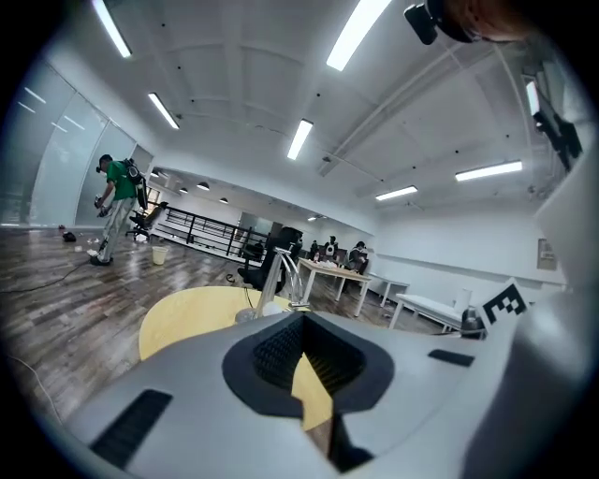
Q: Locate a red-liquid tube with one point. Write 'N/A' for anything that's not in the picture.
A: N/A
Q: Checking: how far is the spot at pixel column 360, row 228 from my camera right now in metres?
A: 4.80 m.
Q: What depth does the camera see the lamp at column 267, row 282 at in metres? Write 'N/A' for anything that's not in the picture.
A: 0.37 m.
